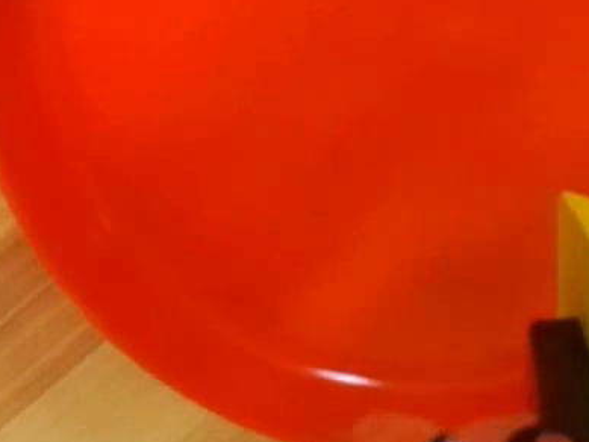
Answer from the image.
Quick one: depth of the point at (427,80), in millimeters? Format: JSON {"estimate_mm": 243}
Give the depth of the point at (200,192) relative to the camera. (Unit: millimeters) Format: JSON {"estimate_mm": 251}
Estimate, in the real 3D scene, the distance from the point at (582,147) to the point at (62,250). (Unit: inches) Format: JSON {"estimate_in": 4.5}
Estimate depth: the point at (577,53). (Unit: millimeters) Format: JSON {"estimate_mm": 241}
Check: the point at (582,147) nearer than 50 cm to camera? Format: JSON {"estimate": true}
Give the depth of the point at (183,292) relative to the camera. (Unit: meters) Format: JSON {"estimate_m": 0.257}
